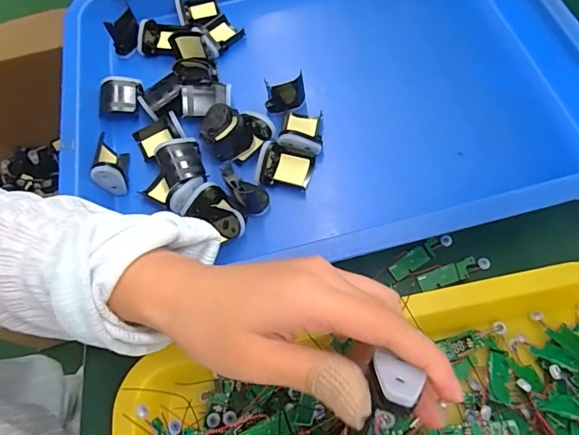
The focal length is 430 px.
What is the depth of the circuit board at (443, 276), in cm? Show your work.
Opposite edges: (418, 285), (478, 266)
Actual span ≈ 4.5 cm
Apparent span = sqrt((478 - 418)^2 + (285 - 266)^2) = 63 px
Depth = focal length * actual span / apparent span = 430 * 4.5 / 63 = 30.7 cm
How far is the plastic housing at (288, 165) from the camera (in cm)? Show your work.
Opposite edges: (257, 165), (314, 165)
Actual span ≈ 4.6 cm
Apparent span = 314 - 257 = 57 px
Depth = focal length * actual span / apparent span = 430 * 4.6 / 57 = 34.7 cm
